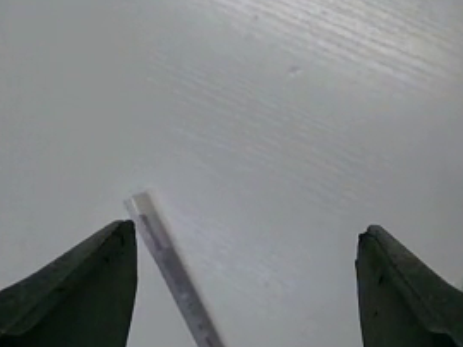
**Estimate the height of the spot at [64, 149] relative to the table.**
0.0 inches

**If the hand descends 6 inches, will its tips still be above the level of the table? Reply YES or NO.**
YES

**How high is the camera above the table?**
14.0 inches

